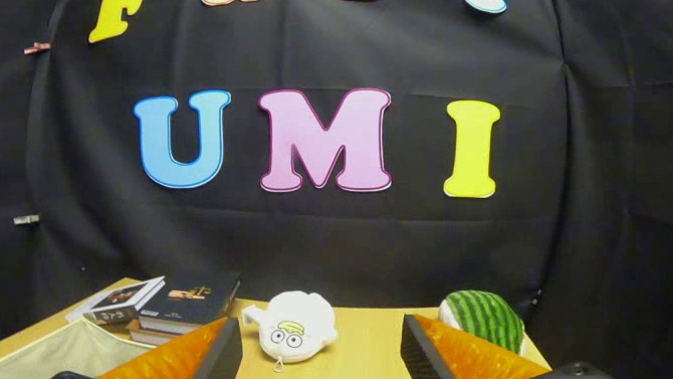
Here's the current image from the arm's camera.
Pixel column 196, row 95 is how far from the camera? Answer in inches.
34.3
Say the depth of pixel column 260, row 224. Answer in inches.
36.6
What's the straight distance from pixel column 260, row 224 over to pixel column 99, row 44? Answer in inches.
37.6
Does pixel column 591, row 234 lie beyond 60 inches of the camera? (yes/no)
No
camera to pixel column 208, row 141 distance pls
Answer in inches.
35.2
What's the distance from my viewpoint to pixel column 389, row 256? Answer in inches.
37.0
